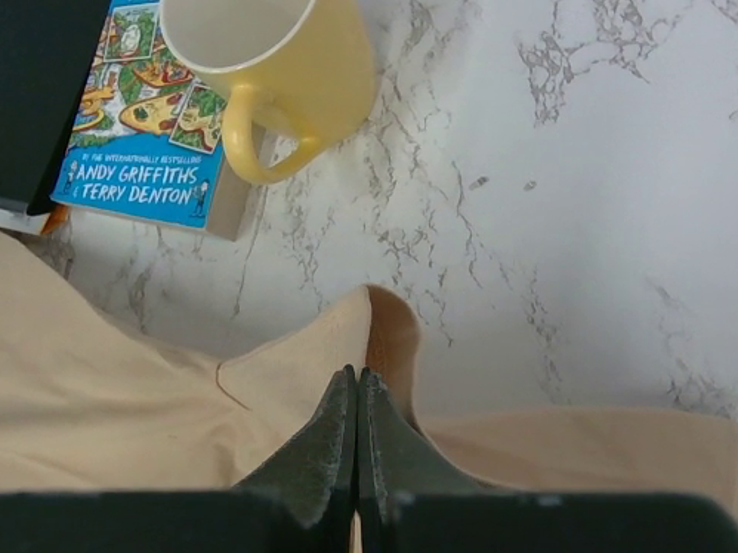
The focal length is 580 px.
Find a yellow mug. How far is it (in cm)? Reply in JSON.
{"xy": [262, 22], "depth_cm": 29.5}
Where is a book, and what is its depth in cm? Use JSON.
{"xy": [144, 157], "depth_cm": 34.7}
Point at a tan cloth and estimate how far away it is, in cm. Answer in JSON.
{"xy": [25, 392], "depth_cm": 37.7}
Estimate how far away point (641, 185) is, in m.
0.28
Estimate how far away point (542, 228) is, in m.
0.29
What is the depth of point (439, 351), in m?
0.30
